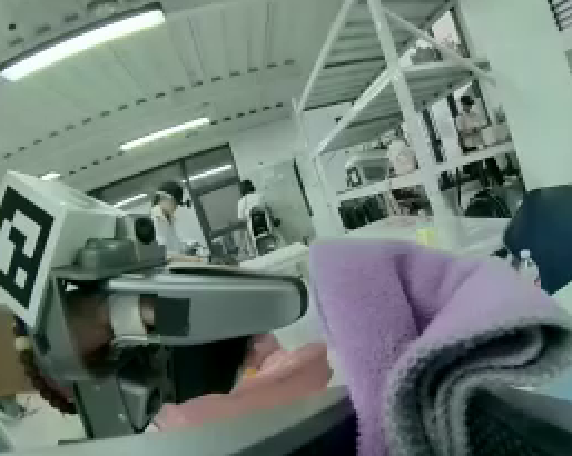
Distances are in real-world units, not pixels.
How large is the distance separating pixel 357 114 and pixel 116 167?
17.121 ft

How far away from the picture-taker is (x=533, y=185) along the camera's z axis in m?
1.111

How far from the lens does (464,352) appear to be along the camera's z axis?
76 mm

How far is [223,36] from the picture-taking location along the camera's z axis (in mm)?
3420

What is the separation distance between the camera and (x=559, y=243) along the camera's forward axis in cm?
92.6

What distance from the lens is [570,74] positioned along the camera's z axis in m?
0.954

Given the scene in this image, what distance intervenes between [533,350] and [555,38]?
5.054ft

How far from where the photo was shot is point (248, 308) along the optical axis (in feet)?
0.618

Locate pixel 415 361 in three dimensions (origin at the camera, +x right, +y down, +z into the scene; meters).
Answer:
(0.031, 0.035, 0.078)

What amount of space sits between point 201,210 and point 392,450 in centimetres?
601.1

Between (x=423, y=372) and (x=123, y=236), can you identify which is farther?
(x=123, y=236)

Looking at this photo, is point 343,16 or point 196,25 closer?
point 343,16

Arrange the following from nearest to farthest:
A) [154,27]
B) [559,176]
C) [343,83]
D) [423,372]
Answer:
1. [423,372]
2. [559,176]
3. [343,83]
4. [154,27]

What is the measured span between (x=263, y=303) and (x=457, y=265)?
11.5 centimetres

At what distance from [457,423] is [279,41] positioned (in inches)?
168.36

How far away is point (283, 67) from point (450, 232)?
3985mm

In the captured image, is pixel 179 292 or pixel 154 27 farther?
pixel 154 27

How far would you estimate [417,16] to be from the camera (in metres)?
1.604

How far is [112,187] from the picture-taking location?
595.5 centimetres

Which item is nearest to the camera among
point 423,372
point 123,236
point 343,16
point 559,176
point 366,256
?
point 423,372

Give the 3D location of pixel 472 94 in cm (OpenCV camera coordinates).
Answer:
(299.1, -231.2, 477.3)

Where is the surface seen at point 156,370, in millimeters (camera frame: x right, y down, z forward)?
(-89, 91, 224)

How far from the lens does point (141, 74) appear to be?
3.747 metres
